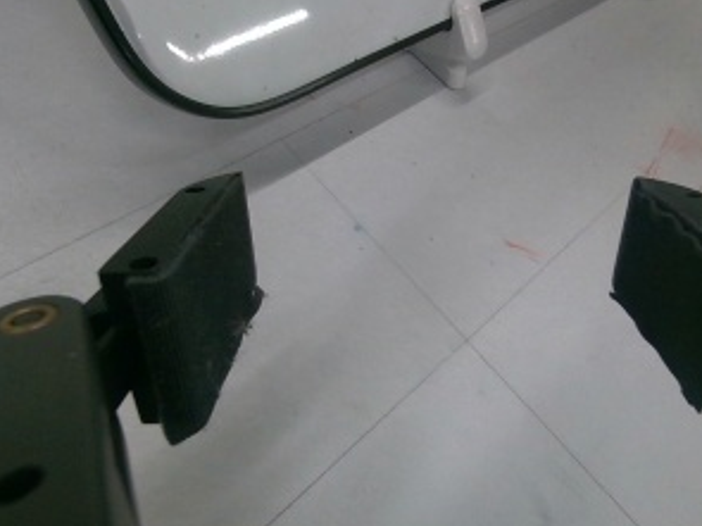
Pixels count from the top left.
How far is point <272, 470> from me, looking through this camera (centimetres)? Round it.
Maybe 13 centimetres.
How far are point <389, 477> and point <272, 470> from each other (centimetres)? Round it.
Just about 3 centimetres.
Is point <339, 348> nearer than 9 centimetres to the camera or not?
nope
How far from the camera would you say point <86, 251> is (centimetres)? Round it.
Around 15 centimetres.
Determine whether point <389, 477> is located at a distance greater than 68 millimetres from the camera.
yep
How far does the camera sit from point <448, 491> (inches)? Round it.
About 5 inches.
